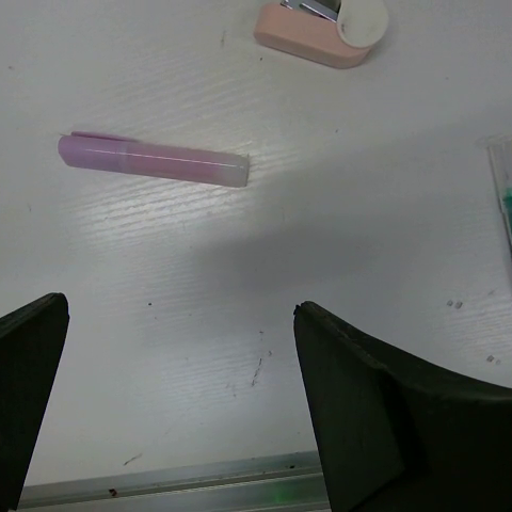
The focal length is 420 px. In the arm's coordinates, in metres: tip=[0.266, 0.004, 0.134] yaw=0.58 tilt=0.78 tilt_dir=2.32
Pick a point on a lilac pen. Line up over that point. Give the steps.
Lilac pen: at (82, 149)
Going straight down, the gripper lands at: (218, 263)
Gap right in the image ≈ -0.083 m
Gap up in the image ≈ 0.071 m
Image right, in the arm's axes = (cos(yaw), sin(yaw)) = (cos(0.58), sin(0.58)) = (0.836, 0.548)
Image up, in the arm's axes = (-sin(yaw), cos(yaw)) = (-0.548, 0.836)
Move = gap right × image right + gap up × image up = -0.083 × (0.836, 0.548) + 0.071 × (-0.548, 0.836) = (-0.108, 0.014) m
New position = tip + move = (0.266, 0.004) + (-0.108, 0.014) = (0.158, 0.018) m
Length of the move = √((-0.108)² + 0.014²) = 0.109 m
Lined up before the move (within 0.02 m)? 0.109 ≥ 0.02, so no
